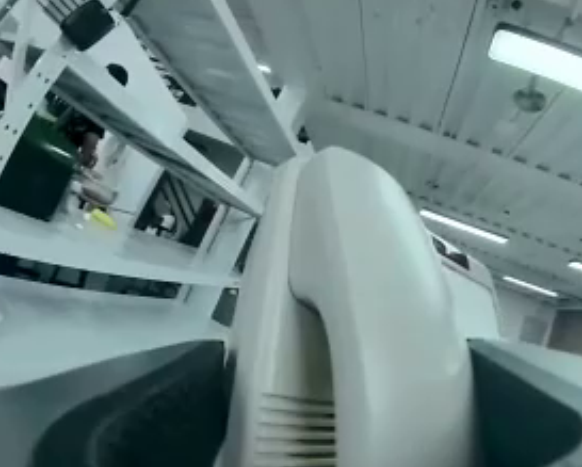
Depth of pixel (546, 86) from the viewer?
~158 centimeters
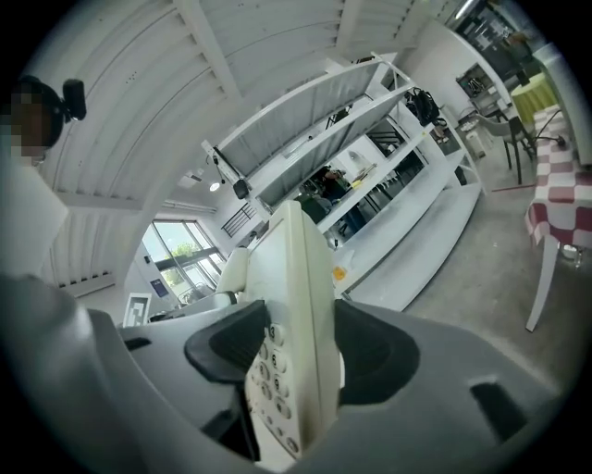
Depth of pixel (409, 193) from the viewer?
~116 centimeters
